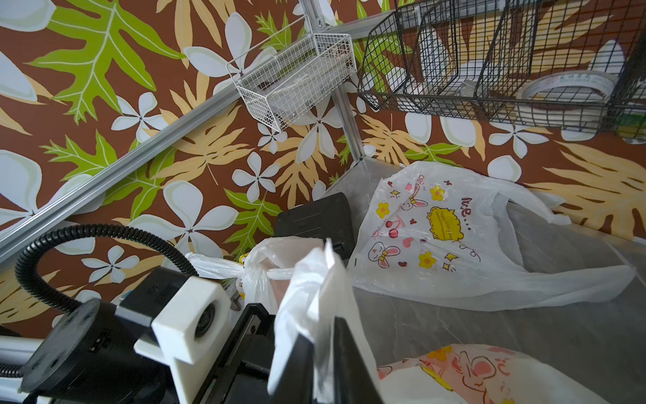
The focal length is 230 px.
From where the picture was taken, the spot at [55, 85] is about 0.404 m away.
The spot at [239, 26] sits 0.537 m from the camera.
Between the spot at [239, 26] and the spot at [73, 60], the distance is 0.321 m.
Between the spot at [470, 178] and the spot at [334, 145], the more distant from the lens is the spot at [334, 145].
From the lens, the spot at [204, 316] is about 0.128 m away.
